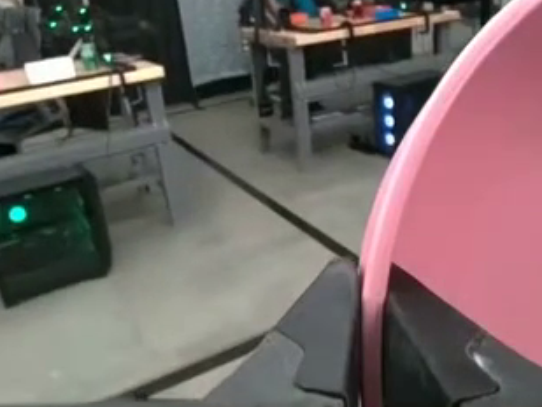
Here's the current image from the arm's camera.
From the camera, how far is the point at (439,214)?
(A) 0.4 feet
(B) 0.2 feet
=> (A)
Is the camera more than 10 feet away from the point at (20,132)?
(A) Yes
(B) No
=> (B)
Is it the point at (377,293) or the point at (272,197) that's farther from the camera?
(A) the point at (377,293)
(B) the point at (272,197)
=> (B)
Checking: how far is the point at (328,58) from my camera right now?
(A) 8.7 feet
(B) 5.7 feet
(C) 3.7 feet
=> (A)
So how far is the point at (78,137) from the point at (55,92)?
(A) 0.9 feet
(B) 1.5 feet
=> (A)
Tell me the distance between the camera and the point at (78,137).
(A) 36.1 feet
(B) 21.2 feet
(C) 12.5 feet
(D) 7.3 feet
=> (D)
how far apart the point at (377,293) and the point at (20,132)
(A) 7.8 feet
(B) 12.7 feet
=> (A)
what is distance of the point at (55,92) to the camera
(A) 15.0 feet
(B) 4.3 feet
(C) 9.9 feet
(D) 6.6 feet
=> (D)
